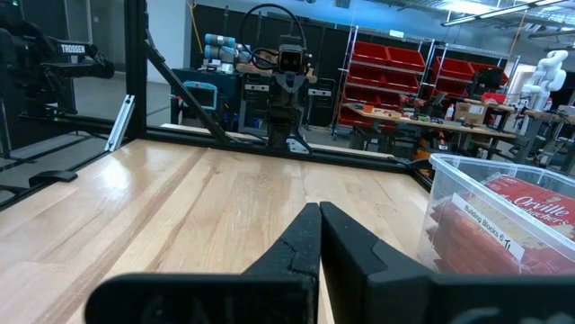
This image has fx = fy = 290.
The point at (221, 60) or the point at (483, 226), farther from camera?
The point at (221, 60)
The point at (206, 17) or the point at (483, 88), farther from camera?
The point at (206, 17)
The point at (183, 57) or the point at (361, 92), farther from camera?
The point at (183, 57)
Tell me the distance from the camera to the point at (31, 31).
57 cm
Could you work out the distance between the point at (31, 31) and the point at (183, 57)?
433 cm
